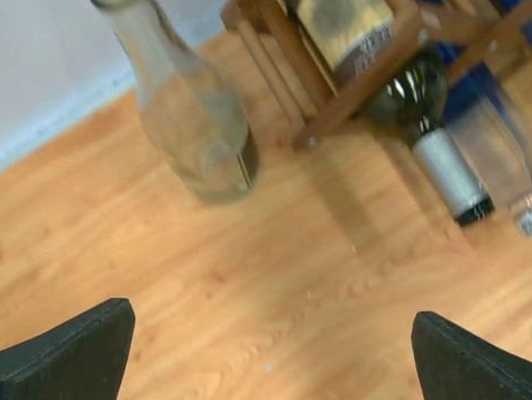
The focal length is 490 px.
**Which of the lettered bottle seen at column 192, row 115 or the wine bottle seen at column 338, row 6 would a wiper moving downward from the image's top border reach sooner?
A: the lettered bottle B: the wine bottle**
B

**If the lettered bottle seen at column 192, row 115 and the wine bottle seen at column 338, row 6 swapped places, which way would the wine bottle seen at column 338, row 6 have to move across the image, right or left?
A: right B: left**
B

